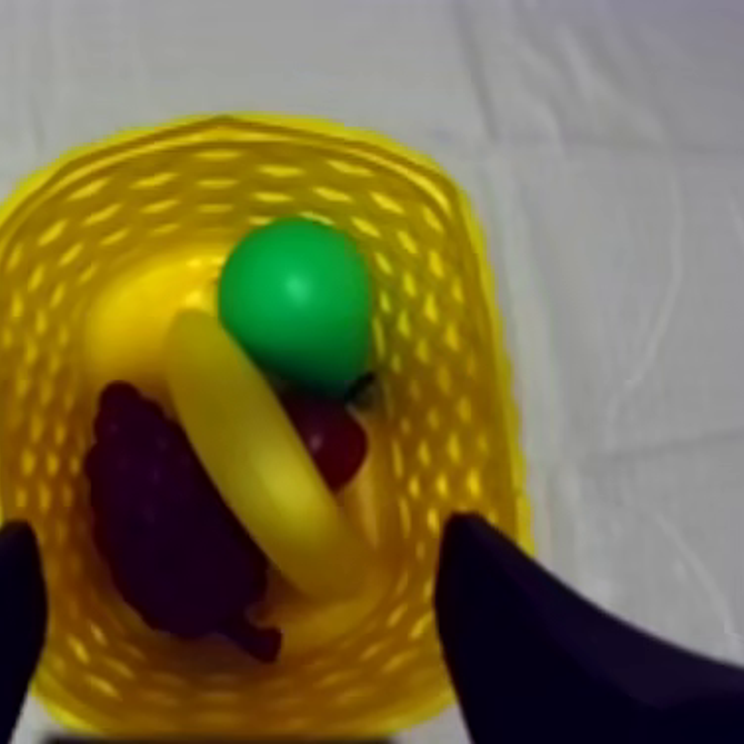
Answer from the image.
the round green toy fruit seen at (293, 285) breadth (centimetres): 6.5
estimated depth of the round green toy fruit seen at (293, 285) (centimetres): 30.6
